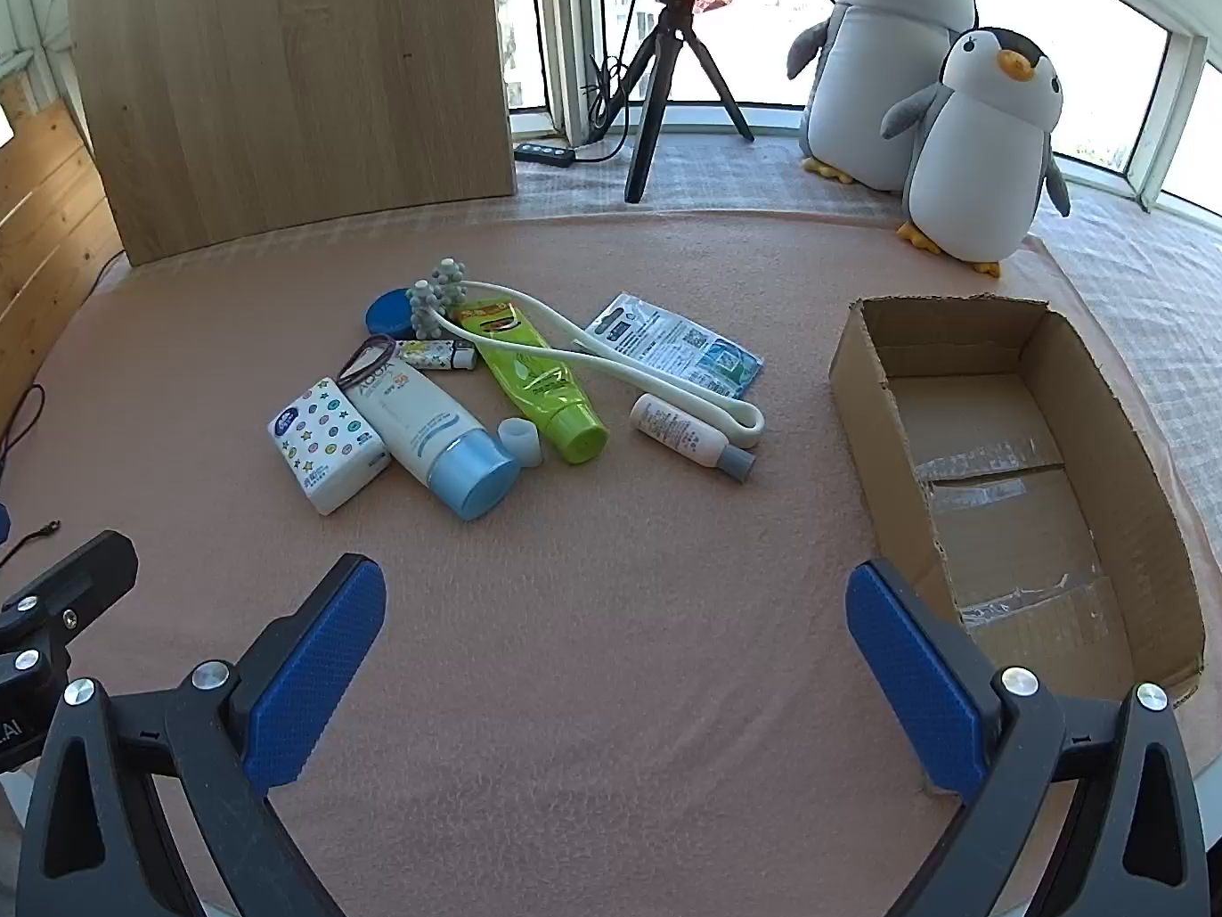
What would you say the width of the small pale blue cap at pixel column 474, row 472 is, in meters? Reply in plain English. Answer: Around 0.041 meters, I'd say.
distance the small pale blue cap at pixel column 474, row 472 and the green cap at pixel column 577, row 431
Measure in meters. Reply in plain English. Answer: About 0.057 meters, straight-line.
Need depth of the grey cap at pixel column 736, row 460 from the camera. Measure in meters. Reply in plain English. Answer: It's roughly 0.281 meters from the lens.
